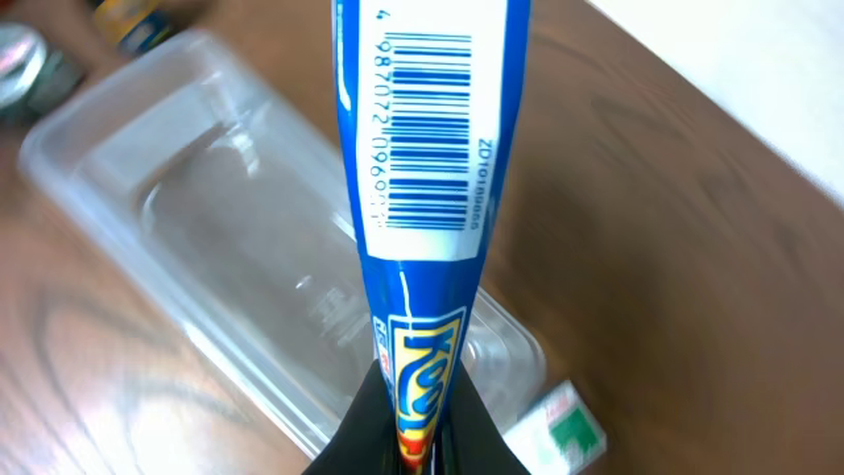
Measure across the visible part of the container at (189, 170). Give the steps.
True size ≈ 19.0 cm
Edges: (159, 307), (326, 140)
Apparent size = sqrt((326 - 159)^2 + (307 - 140)^2) = 236 px
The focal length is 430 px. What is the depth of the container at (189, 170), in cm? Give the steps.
Distance from the camera = focal length * true size / apparent size = 430 * 19.0 / 236 = 34.6 cm
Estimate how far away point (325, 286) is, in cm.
34.6
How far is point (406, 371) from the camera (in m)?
0.061
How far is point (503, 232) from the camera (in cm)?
38.1
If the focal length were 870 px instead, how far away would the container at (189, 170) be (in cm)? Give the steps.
Distance from the camera = focal length * true size / apparent size = 870 * 19.0 / 236 = 70.0 cm
